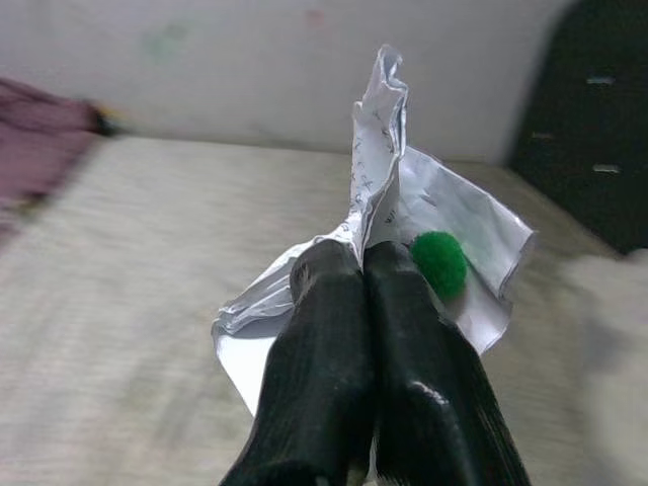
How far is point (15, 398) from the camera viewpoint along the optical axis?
50.3 centimetres

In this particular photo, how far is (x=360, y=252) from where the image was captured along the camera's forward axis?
0.317 ft

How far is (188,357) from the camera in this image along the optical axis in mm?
582

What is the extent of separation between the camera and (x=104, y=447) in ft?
1.521

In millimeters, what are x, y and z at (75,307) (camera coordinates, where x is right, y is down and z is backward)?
(-386, 105, -642)

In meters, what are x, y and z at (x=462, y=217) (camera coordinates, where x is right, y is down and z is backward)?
(0.040, -0.007, -0.120)

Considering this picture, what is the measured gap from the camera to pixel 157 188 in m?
1.004

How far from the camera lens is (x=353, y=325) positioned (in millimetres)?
66

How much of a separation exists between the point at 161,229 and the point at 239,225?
0.160 meters

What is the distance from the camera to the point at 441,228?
0.399ft

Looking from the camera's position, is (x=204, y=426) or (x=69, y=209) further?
(x=69, y=209)

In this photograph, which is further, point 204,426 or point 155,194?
point 155,194

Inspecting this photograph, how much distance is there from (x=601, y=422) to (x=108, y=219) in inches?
35.59

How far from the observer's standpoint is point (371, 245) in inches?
4.02

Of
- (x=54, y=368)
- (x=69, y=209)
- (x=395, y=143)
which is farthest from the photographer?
(x=69, y=209)

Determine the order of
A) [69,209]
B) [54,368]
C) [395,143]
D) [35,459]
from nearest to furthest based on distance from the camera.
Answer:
1. [395,143]
2. [35,459]
3. [54,368]
4. [69,209]

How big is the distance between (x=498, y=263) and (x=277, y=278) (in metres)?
0.062

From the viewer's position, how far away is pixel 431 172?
0.408 ft

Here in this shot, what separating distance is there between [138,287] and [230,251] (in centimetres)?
18.7

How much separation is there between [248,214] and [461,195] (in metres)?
0.854

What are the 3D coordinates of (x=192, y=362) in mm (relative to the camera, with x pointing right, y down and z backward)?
(-182, 172, -576)

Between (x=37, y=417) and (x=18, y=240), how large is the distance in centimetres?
43.1

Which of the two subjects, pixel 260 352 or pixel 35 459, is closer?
pixel 260 352
